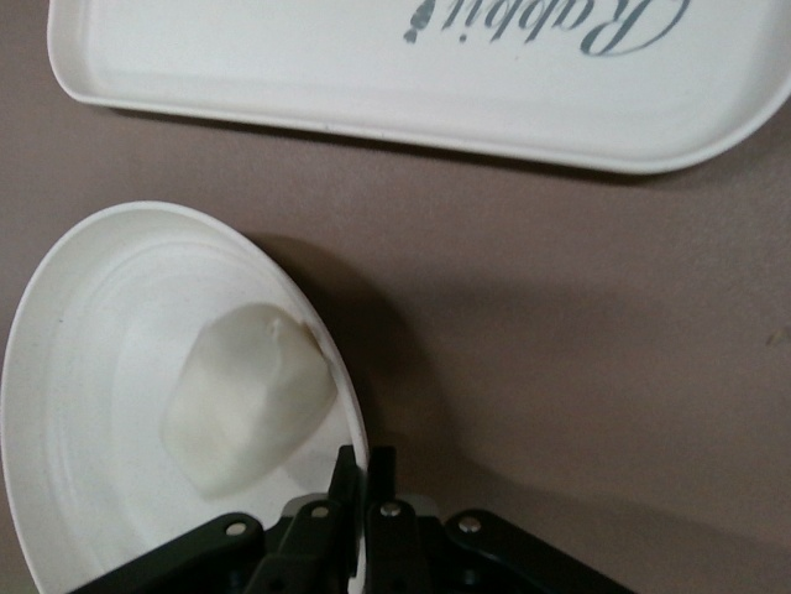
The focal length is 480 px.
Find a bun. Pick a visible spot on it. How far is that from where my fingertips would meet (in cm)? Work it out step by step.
Where the fingertips would meet: at (367, 473), depth ≈ 16.4 cm
Bun: at (247, 396), depth ≈ 16.7 cm
Forward = object depth - fingertip depth = 16.7 - 16.4 = 0.3 cm
Right of the fingertips ≈ -4.2 cm
Down from the fingertips ≈ -2.6 cm
Straight-line distance = √(forward² + right² + down²) = √(0.3² + (-4.2)² + (-2.6)²) = 4.9 cm
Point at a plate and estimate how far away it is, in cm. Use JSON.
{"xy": [87, 371], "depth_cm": 21.3}
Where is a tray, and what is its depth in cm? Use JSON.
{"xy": [408, 61], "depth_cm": 16.2}
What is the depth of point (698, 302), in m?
0.134
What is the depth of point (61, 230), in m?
0.244
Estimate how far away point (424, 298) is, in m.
0.167
